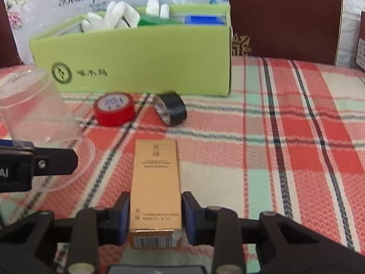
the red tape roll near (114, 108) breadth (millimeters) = 45
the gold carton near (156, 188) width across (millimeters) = 26
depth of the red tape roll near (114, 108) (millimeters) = 269
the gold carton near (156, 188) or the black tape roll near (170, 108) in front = gold carton
